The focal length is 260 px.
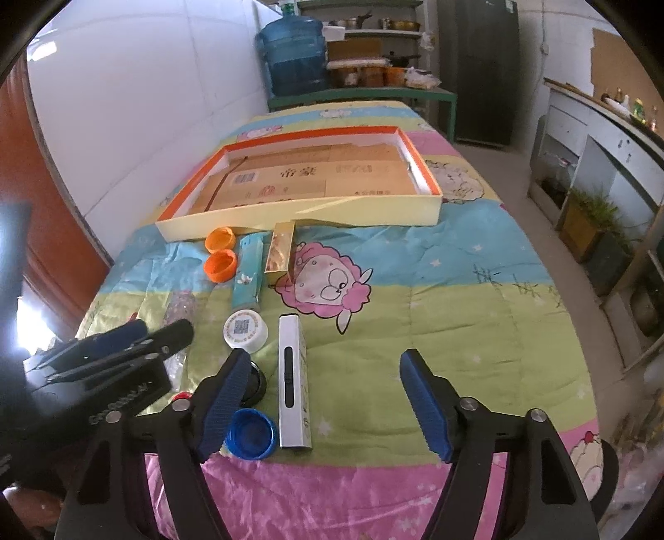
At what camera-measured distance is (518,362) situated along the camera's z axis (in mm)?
131

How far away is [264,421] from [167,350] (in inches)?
2.84

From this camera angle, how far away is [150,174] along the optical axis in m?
0.330

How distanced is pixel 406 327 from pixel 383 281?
42 millimetres

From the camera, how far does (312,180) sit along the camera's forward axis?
11.67 inches

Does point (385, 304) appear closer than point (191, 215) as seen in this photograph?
Yes

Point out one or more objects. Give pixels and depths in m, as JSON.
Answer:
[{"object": "white QR-code lid", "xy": [245, 329], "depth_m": 0.162}, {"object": "blue bottle cap", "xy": [251, 432], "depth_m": 0.128}, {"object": "quilt-covered tabletop", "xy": [436, 312], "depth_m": 0.167}, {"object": "white Hello Kitty box", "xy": [292, 381], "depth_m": 0.125}]

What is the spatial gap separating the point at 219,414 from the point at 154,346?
0.255ft

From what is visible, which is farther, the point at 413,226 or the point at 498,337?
the point at 413,226

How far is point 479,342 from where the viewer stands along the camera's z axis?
14.7cm

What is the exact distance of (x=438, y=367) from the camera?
14.1cm

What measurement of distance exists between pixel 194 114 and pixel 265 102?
1.873 feet

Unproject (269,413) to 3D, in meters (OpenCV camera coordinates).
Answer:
(-0.034, 0.076, 0.136)

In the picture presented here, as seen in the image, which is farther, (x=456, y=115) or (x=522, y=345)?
(x=456, y=115)

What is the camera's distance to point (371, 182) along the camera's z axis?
281 millimetres

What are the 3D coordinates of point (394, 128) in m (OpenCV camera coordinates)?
(0.106, -0.247, 0.344)

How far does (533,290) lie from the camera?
0.164m

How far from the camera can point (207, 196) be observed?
311 millimetres
